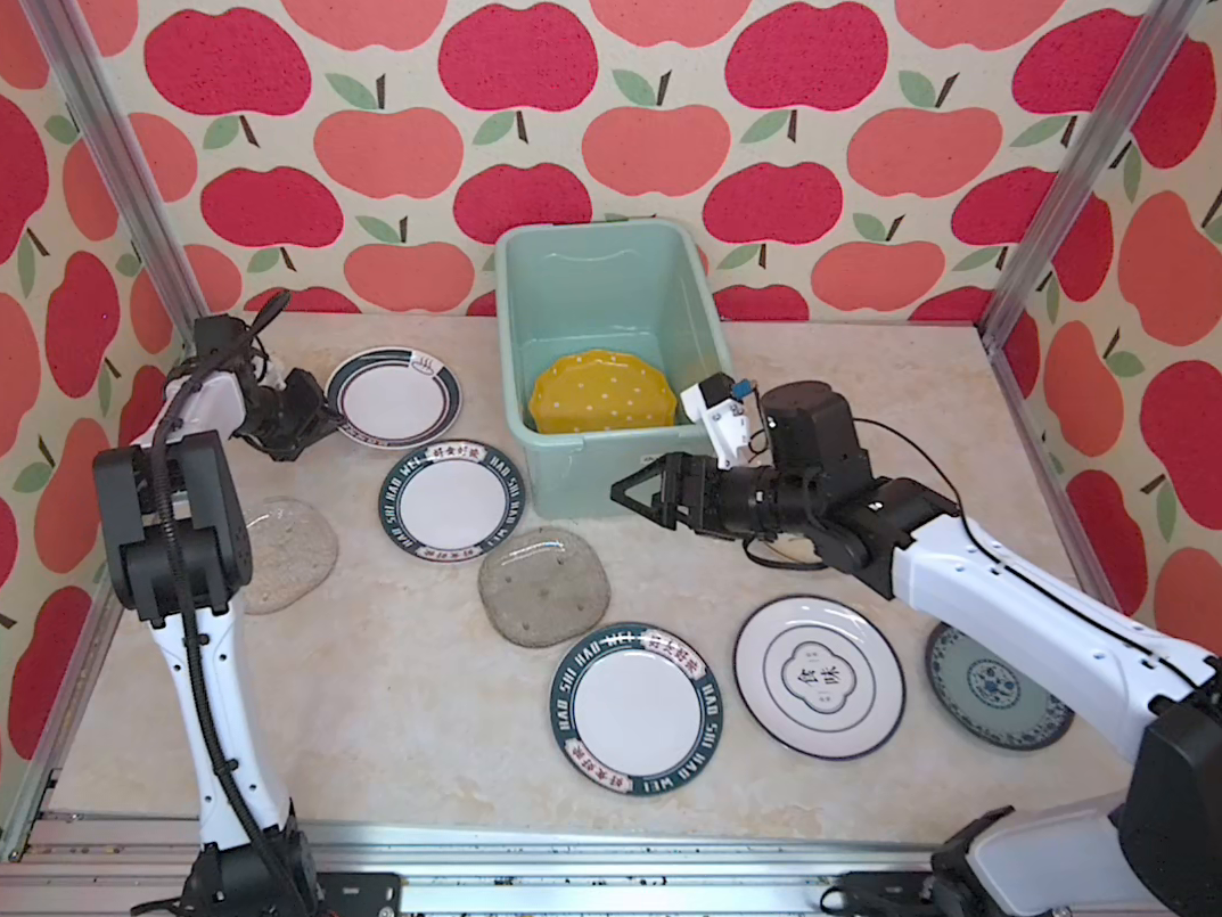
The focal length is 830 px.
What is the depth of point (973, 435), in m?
1.121
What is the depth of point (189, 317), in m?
1.232
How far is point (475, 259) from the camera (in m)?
1.181
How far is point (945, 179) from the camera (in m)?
1.090
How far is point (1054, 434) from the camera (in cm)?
113.1
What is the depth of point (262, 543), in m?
1.004
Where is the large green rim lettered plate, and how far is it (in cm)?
(637, 709), 87.1 cm
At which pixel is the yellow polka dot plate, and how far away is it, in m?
(582, 393), 1.141 m
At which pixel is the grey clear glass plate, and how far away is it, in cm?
(541, 584), 97.4 cm
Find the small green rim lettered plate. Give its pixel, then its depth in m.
(457, 498), 1.039 m
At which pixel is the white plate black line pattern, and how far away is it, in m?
(818, 676), 0.895 m
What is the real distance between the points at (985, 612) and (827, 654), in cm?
40.3
